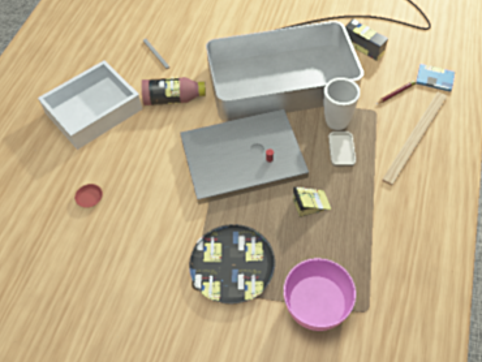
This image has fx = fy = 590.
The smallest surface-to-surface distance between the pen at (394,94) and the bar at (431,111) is 5cm.
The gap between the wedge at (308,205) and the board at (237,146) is 3cm.
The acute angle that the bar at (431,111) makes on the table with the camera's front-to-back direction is 37 deg.
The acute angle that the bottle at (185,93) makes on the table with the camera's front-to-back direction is 89 deg.
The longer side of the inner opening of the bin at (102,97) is 14cm.
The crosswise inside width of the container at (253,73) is 16cm.
